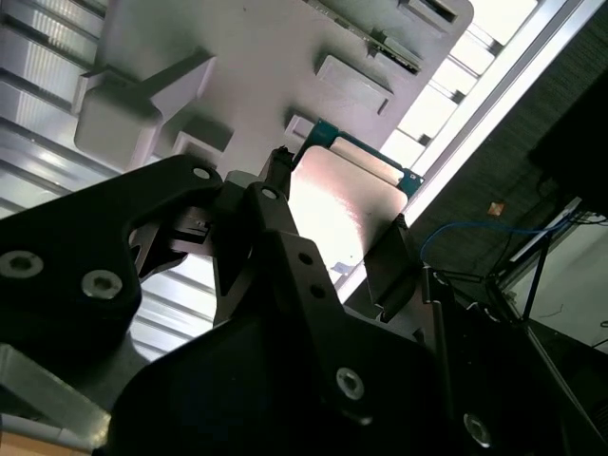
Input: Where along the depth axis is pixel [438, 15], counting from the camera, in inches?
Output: 9.0 in
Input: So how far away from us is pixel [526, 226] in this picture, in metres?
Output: 1.228 m
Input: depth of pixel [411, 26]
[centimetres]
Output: 25.2 cm
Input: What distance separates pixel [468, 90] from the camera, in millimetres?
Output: 281 mm
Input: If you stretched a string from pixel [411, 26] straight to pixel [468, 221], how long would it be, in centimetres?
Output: 109.6 cm
